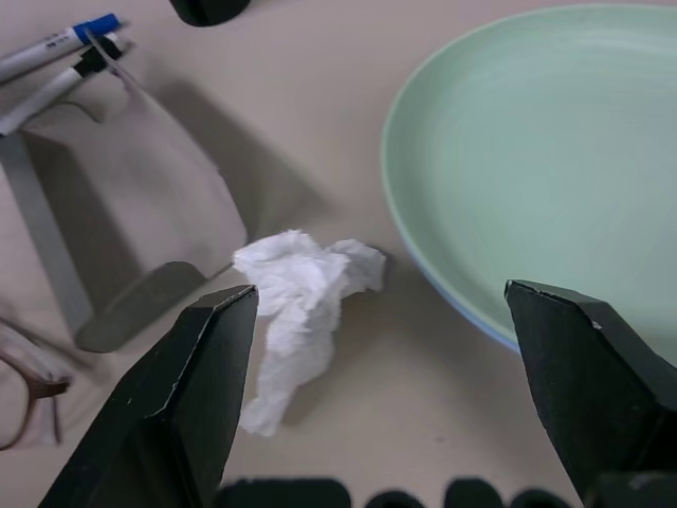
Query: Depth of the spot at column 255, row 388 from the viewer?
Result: 150 millimetres
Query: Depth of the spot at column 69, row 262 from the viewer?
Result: 170 millimetres
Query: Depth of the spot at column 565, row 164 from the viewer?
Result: 191 millimetres
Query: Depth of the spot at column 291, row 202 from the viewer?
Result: 201 millimetres
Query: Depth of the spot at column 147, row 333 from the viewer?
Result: 180 millimetres
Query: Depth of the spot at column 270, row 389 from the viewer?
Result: 138 millimetres
